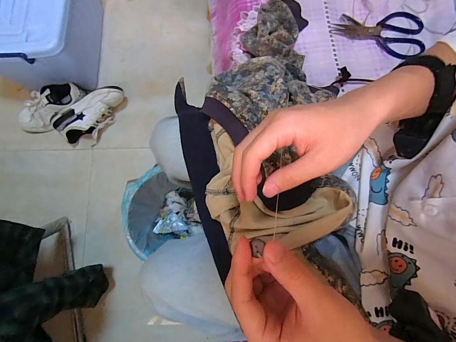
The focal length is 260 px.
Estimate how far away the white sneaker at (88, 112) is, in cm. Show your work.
Edges: (55, 130), (122, 89)
Physical span across the line of sight ~ 28.7 cm
Span in pixels = sqrt((122 - 55)**2 + (130 - 89)**2) = 79 px
Depth = focal length * physical span / span in pixels = 260 * 28.7 / 79 = 94.5 cm
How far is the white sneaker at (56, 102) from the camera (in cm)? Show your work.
Edges: (71, 83), (25, 131)
Physical span across the line of sight ~ 24.5 cm
Span in pixels = sqrt((71 - 25)**2 + (131 - 83)**2) = 66 px
Depth = focal length * physical span / span in pixels = 260 * 24.5 / 66 = 96.5 cm
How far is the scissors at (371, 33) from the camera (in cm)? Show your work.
Edges: (330, 30), (423, 26)
Physical span across the line of sight ~ 20.0 cm
Span in pixels = sqrt((423 - 330)**2 + (30 - 26)**2) = 93 px
Depth = focal length * physical span / span in pixels = 260 * 20.0 / 93 = 55.9 cm
